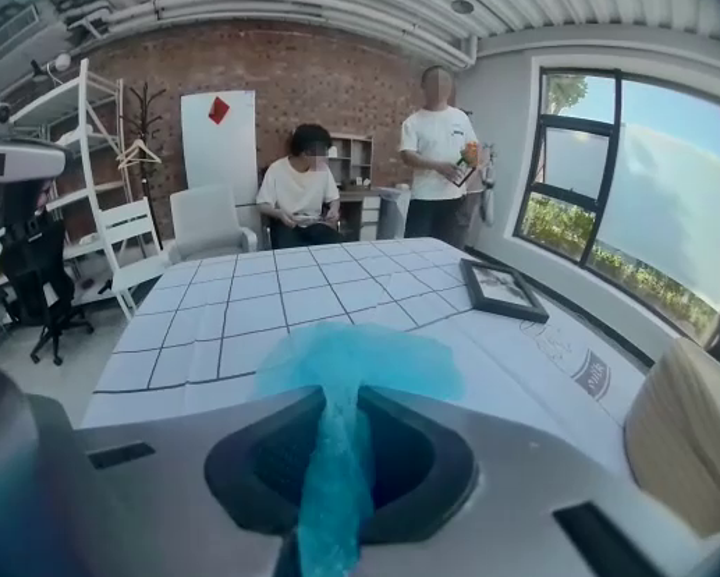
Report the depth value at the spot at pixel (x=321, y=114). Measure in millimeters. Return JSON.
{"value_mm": 1753}
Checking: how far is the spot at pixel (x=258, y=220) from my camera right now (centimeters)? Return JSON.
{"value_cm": 150.0}
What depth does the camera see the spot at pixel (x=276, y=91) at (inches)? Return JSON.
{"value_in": 57.2}
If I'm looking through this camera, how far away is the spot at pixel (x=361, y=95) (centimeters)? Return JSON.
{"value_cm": 179.5}
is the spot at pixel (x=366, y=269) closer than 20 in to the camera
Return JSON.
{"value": true}
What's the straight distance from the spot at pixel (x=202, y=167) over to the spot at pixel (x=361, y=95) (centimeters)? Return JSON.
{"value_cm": 180.5}
